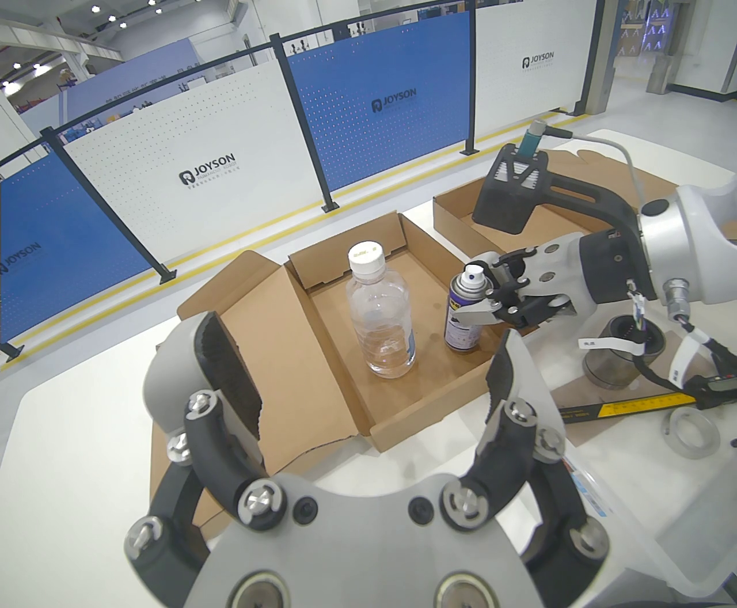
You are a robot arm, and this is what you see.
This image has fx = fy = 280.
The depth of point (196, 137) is 1.78 m.
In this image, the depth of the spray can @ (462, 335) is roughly 0.32 m.
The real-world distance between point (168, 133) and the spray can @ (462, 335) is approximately 2.30 m.
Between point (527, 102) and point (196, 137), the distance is 2.95 m.
